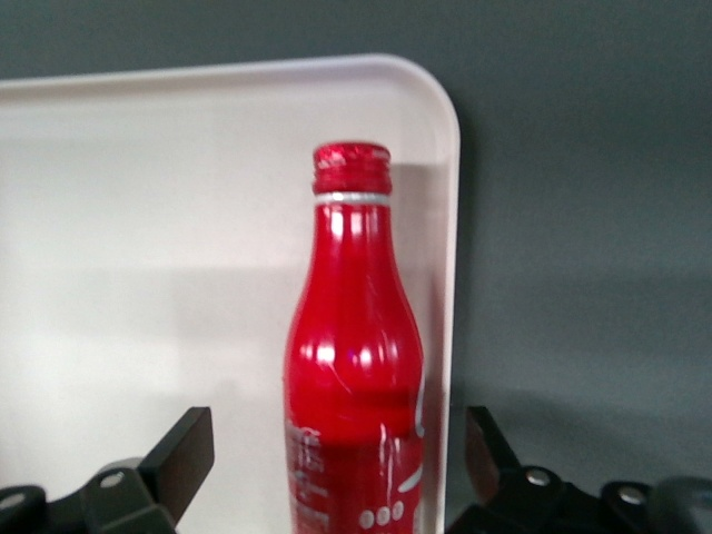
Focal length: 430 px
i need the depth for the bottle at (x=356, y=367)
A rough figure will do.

Somewhere near 15 centimeters.

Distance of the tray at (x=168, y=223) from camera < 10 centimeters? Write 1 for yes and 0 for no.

0

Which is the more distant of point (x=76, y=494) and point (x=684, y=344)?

That would be point (x=684, y=344).

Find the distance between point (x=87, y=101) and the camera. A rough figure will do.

Approximately 21 centimeters.

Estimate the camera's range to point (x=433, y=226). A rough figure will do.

It's 19 centimeters away.

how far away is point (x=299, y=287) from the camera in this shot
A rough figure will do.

Point (x=299, y=287) sits about 20 centimeters away.

